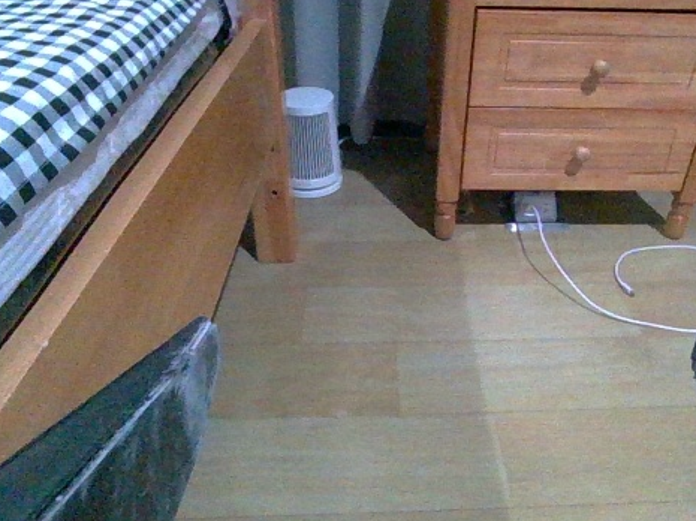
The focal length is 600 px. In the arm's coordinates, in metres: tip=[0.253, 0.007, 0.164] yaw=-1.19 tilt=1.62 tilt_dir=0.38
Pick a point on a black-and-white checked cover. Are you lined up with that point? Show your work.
Black-and-white checked cover: pixel (45, 30)
Where the gripper would land if it went straight down: below the image
Error right in the image ≈ -0.250 m
Error up in the image ≈ 0.337 m
Image right, in the arm's axes = (cos(yaw), sin(yaw)) = (cos(-1.19), sin(-1.19)) = (0.372, -0.928)
Image up, in the arm's axes = (-sin(yaw), cos(yaw)) = (0.928, 0.372)
Move = error right × image right + error up × image up = -0.250 × (0.372, -0.928) + 0.337 × (0.928, 0.372) = (0.220, 0.357) m
Goal = tip + move = (0.253, 0.007) + (0.220, 0.357) = (0.473, 0.364) m
Distance to move = √(0.220² + 0.357²) = 0.419 m
Lined up (within 0.02 m)? 0.419 ≥ 0.02, so no
